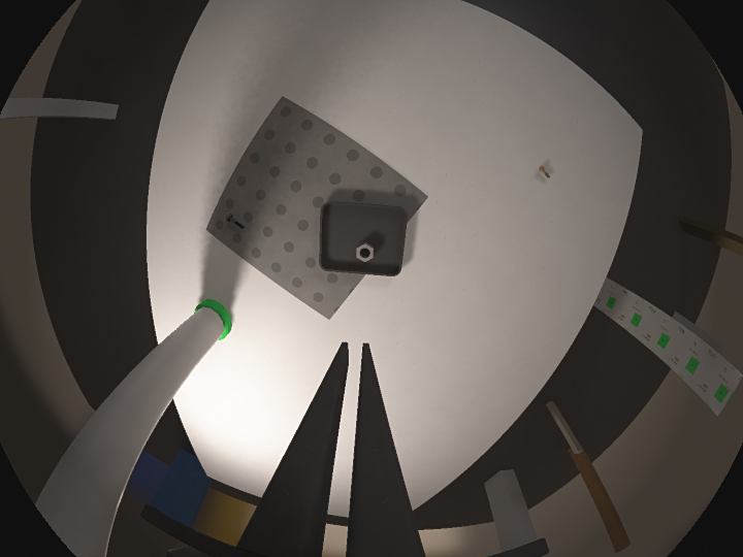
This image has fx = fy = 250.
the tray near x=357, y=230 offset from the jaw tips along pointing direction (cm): 27.4
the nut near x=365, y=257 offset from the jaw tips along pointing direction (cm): 26.5
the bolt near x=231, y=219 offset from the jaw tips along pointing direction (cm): 26.7
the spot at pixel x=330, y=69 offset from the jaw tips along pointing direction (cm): 27.1
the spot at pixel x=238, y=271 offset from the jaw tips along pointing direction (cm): 28.0
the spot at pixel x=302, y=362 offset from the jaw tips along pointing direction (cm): 28.4
